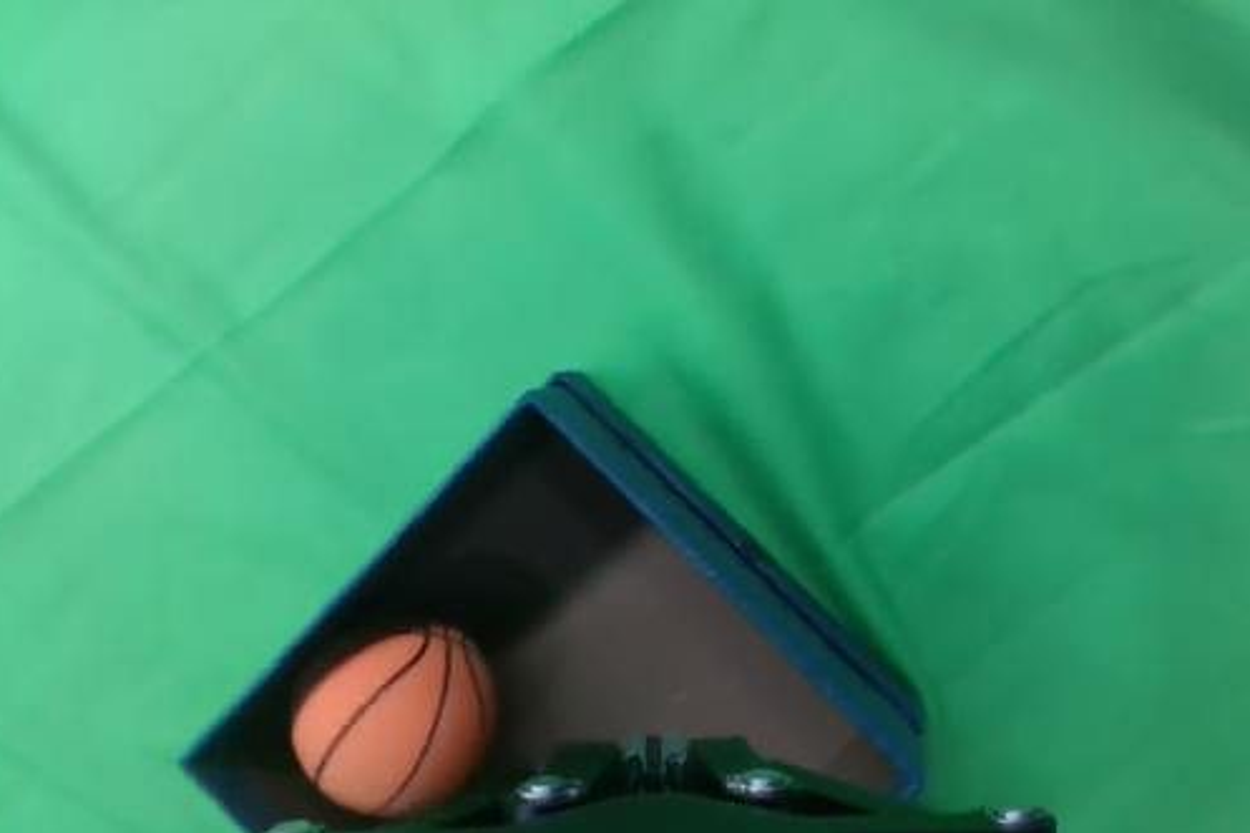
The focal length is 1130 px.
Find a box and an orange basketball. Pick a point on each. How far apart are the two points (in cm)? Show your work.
Box: pixel (647, 630), depth ≈ 37.4 cm
Orange basketball: pixel (396, 715), depth ≈ 32.4 cm
Gap in the image plane ≈ 7.2 cm
Depth gap = 37.4 − 32.4 = 5.0 cm
Straight-line distance = √(gap in the image plane² + depth gap²) = √(7.2² + 5.0²) = 8.8 cm
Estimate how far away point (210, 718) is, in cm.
39.7
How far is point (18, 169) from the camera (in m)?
0.386
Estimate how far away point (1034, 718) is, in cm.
36.8
